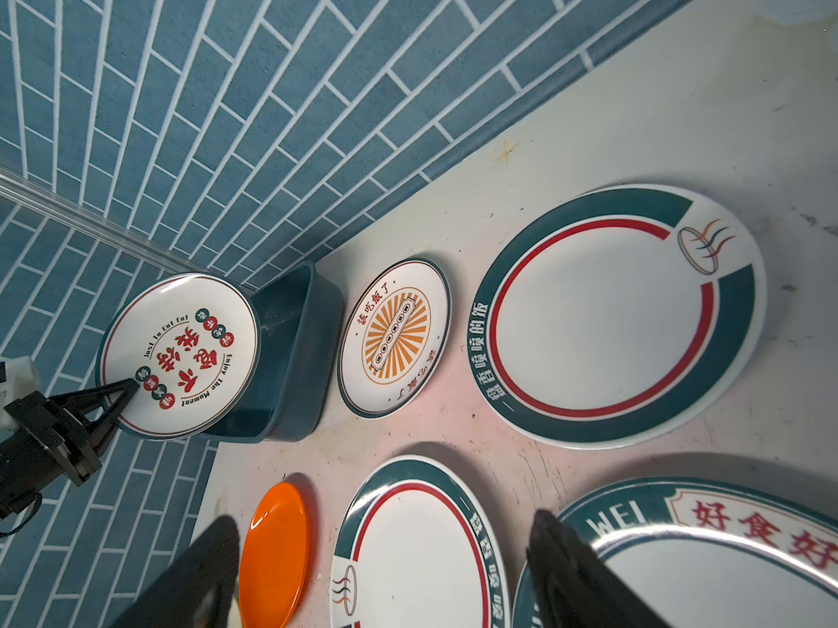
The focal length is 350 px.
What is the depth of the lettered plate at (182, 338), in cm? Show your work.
Physical size ≈ 18.5 cm
Edge pixels: (147, 288), (214, 422)
Size in pixels = √((214 − 147)² + (422 − 288)²) = 150 px
Distance from the camera = focal length × physical size / size in pixels = 350 × 18.5 / 150 = 43.2 cm
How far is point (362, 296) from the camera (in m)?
0.473
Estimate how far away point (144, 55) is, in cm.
42.0
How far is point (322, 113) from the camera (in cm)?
45.3
